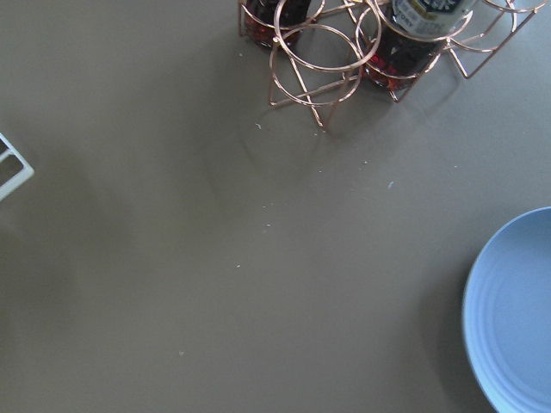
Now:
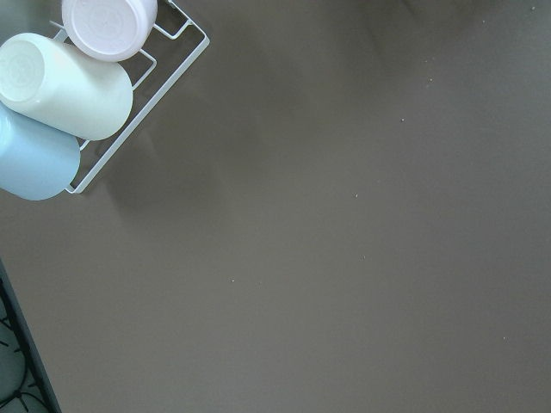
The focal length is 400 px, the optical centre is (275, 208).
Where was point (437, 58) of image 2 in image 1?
[276, 204]
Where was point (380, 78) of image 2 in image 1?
[217, 221]
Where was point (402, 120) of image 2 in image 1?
[239, 266]
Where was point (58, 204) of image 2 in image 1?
out of view
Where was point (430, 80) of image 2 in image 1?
[269, 225]
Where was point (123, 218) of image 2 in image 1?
out of view
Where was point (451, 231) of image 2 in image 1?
[292, 396]
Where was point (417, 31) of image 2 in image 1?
[256, 176]
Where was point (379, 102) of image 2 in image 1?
[215, 246]
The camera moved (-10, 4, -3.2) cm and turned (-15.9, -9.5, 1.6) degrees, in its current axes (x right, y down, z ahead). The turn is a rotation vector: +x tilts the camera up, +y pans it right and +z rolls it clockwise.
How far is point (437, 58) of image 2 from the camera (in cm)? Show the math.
Same point in image 1: (276, 204)
Lens distortion: small
Corrected for the turn = (276, 204) rotated by (15.9, 9.5, -1.6) degrees = (343, 88)
Parallax in x = 343 − 437 = -94 px
Pixels from centre = 343 − 275 = 68 px
Depth = (focal length × move right − pixels from centre × move ahead) ÷ parallax = (400 × (-10) − 68 × (-3.2)) ÷ (-94) = (-4000 − (-217.6)) ÷ (-94) = -3782.4 ÷ (-94) = 40.2 cm
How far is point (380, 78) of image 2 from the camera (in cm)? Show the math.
Same point in image 1: (217, 221)
Lens distortion: small
Corrected for the turn = (217, 221) rotated by (15.9, 9.5, -1.6) degrees = (282, 109)
Parallax in x = 282 − 380 = -98 px
Pixels from centre = 282 − 275 = 7 px
Depth = (focal length × move right − pixels from centre × move ahead) ÷ parallax = (400 × (-10) − 7 × (-3.2)) ÷ (-98) = (-4000 − (-22.4)) ÷ (-98) = -3977.6 ÷ (-98) = 40.6 cm
